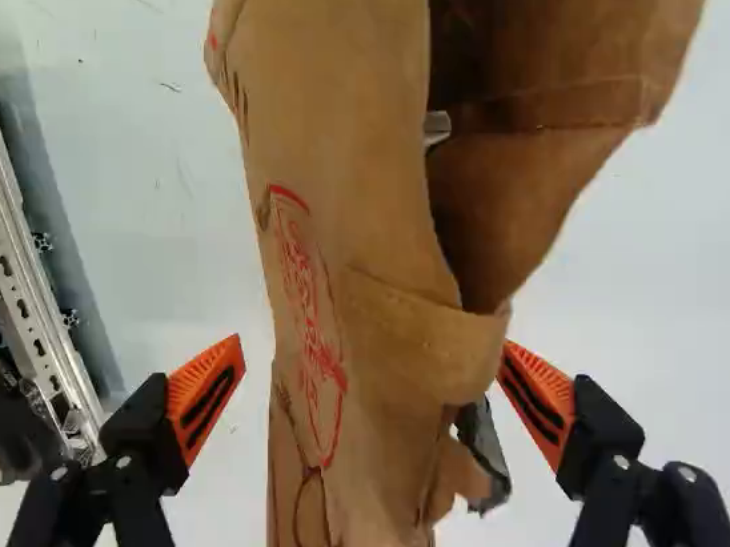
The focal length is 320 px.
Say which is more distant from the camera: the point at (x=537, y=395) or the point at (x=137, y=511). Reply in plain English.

Comparing how far the point at (x=537, y=395) and the point at (x=137, y=511) are from the camera, the farther is the point at (x=537, y=395).

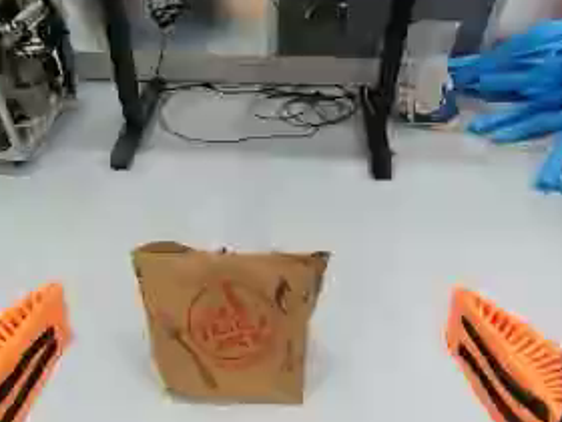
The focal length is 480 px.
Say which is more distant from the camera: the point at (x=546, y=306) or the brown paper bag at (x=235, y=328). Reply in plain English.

Comparing how far the point at (x=546, y=306) and the brown paper bag at (x=235, y=328) are from the camera, the farther is the point at (x=546, y=306).

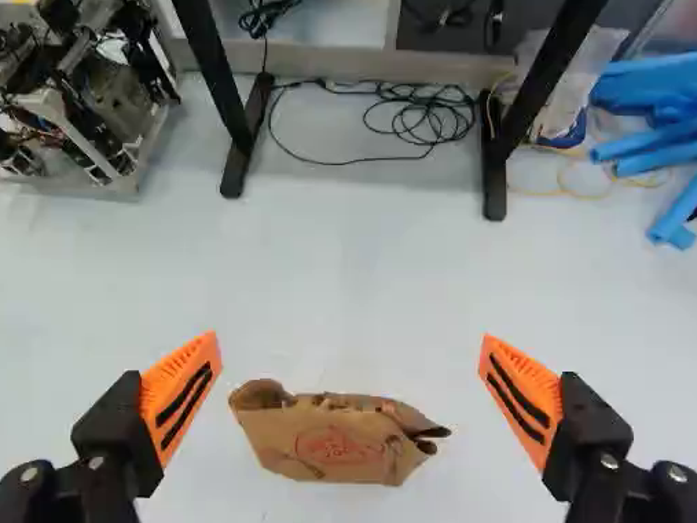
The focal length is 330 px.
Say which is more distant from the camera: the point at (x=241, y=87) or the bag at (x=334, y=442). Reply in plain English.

Comparing how far the point at (x=241, y=87) and the bag at (x=334, y=442) are from the camera, the farther is the point at (x=241, y=87).

